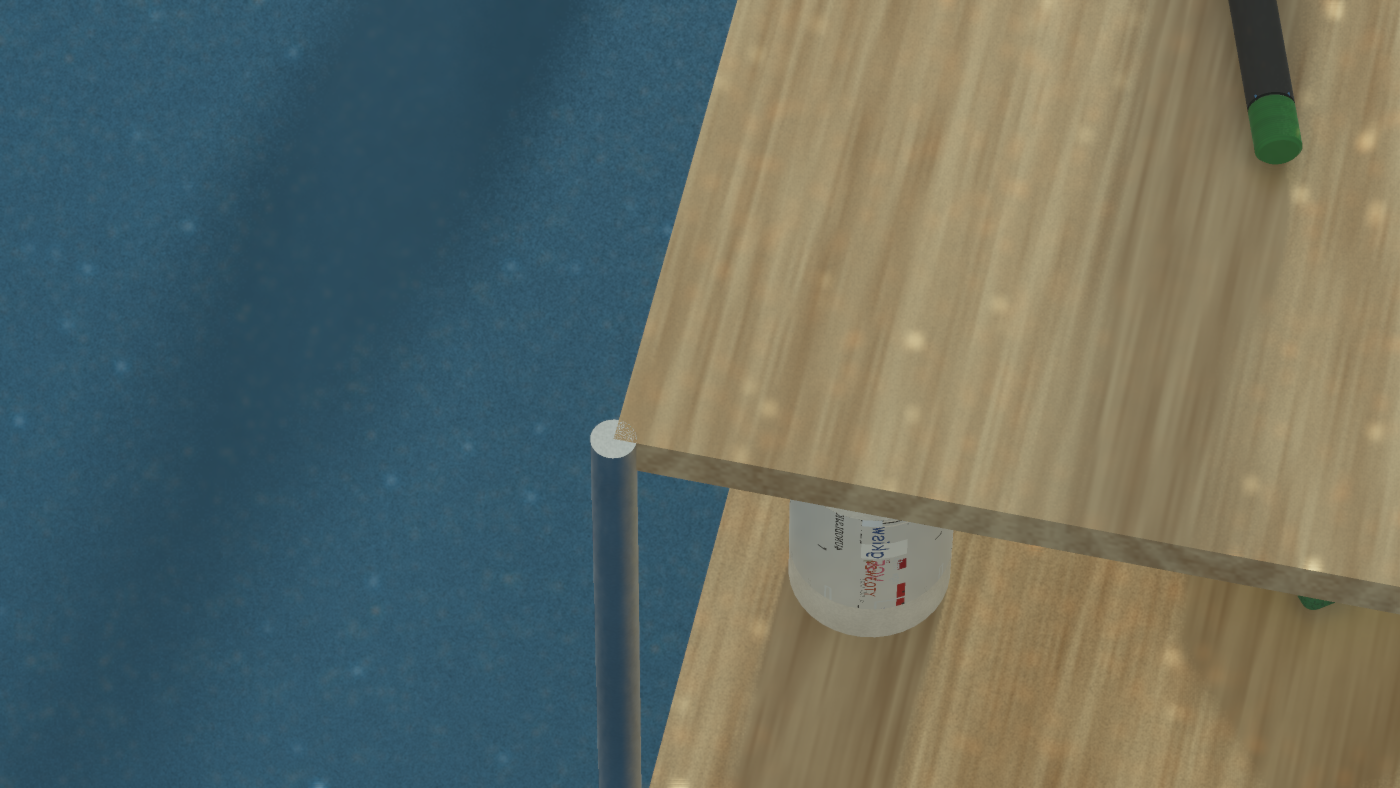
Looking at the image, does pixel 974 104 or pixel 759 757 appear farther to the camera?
pixel 759 757

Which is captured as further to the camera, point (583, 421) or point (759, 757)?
point (583, 421)

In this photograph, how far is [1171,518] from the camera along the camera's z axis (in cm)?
152.2

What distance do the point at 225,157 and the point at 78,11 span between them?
8.5 centimetres

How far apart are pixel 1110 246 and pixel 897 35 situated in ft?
0.282

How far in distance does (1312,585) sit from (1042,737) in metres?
0.240

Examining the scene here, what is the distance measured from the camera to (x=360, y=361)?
210.8cm

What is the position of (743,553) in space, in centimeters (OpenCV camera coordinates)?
(1.3, 4.6, 178.3)

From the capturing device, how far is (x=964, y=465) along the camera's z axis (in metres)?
1.531

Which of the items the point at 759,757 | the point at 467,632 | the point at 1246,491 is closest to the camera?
the point at 1246,491

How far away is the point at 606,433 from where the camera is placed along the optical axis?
1536 mm

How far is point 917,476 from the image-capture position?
5.016 ft

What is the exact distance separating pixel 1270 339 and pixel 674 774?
270mm

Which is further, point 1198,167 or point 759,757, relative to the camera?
point 759,757

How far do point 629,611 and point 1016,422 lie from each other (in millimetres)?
121

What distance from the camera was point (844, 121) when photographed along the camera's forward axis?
159.1 cm

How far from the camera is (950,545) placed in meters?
1.757

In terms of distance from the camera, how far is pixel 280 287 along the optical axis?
212.5cm

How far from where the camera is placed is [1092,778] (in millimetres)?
1740

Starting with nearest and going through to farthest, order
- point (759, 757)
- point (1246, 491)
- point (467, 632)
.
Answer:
point (1246, 491) → point (759, 757) → point (467, 632)

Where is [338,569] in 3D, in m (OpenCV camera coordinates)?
(-0.121, 0.059, 2.060)

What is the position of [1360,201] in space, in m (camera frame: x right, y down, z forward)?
(0.169, -0.049, 1.577)
